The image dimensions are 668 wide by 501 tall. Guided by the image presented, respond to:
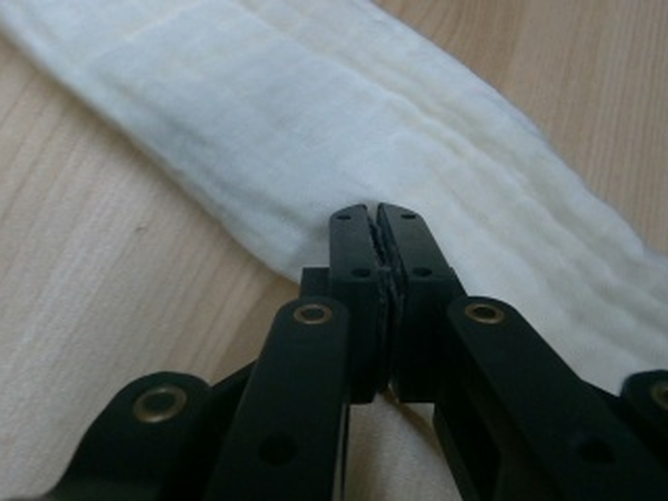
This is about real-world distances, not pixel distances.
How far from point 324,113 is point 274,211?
1.13 inches

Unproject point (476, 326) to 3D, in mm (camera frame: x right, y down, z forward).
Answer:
(22, 12, 69)

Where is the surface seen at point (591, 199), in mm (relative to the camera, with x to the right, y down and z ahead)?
(64, -13, 112)

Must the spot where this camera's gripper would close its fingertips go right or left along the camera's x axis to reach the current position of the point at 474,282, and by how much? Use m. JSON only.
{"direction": "right", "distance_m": 0.021}

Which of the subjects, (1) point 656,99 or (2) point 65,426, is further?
(1) point 656,99

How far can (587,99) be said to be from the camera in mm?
144

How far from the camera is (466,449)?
70 mm

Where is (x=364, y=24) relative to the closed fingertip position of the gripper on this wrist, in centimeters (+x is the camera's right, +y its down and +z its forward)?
(-0.3, -6.6, 1.6)

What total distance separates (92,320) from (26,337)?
0.014m

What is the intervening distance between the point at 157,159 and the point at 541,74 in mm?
120

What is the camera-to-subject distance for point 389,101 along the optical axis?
11.4 centimetres

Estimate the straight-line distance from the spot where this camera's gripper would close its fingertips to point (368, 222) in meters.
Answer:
0.016

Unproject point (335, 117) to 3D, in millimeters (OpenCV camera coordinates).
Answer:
(0, -32, 110)

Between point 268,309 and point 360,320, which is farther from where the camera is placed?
point 268,309

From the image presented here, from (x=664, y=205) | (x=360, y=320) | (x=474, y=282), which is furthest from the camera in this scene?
(x=664, y=205)

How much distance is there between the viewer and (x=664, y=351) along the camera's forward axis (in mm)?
103

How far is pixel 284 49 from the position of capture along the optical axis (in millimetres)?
117

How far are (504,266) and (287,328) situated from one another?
2.33 inches

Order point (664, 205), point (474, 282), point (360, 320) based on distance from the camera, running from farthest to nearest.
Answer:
1. point (664, 205)
2. point (474, 282)
3. point (360, 320)

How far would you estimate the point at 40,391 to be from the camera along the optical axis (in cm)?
9.8

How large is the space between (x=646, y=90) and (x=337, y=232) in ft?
0.418

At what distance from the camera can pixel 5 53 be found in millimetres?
120

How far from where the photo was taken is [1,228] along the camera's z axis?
0.351 ft

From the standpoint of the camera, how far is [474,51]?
0.469 ft

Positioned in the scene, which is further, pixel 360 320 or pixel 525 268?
pixel 525 268

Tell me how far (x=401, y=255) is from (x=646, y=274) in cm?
6.6

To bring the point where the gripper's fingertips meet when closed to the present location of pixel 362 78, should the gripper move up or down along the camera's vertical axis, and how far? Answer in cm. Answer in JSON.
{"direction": "up", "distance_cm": 4.6}
